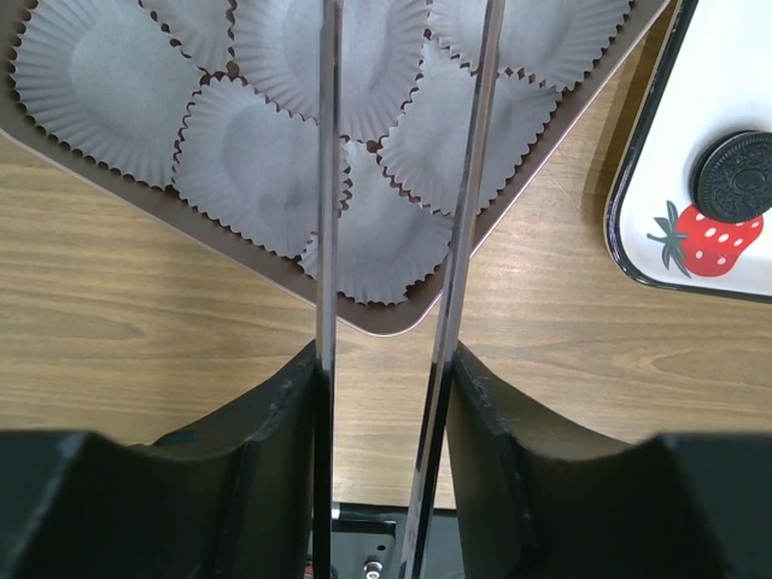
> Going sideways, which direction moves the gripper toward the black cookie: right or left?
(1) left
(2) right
2
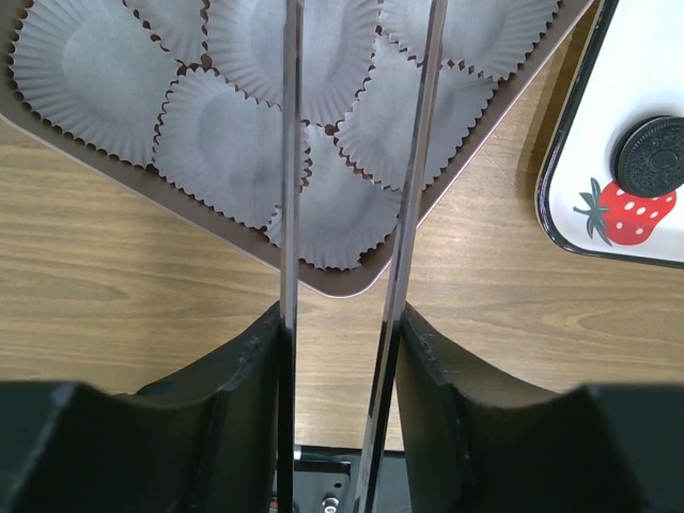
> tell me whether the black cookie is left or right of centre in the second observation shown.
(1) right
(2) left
1
